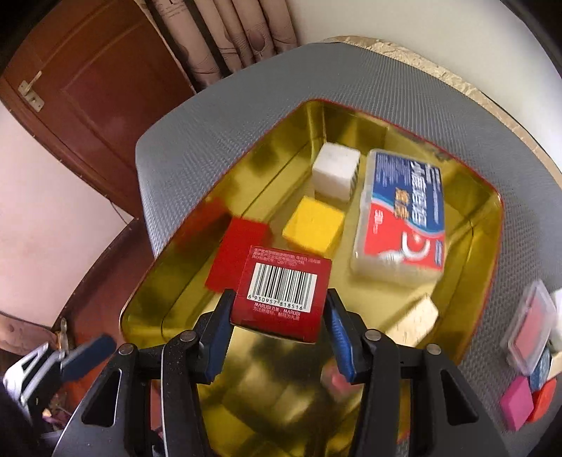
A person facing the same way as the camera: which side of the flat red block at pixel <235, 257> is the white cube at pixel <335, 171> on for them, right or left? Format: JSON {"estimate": "right"}
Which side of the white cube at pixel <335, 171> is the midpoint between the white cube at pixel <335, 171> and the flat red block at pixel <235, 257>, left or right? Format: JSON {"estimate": "left"}
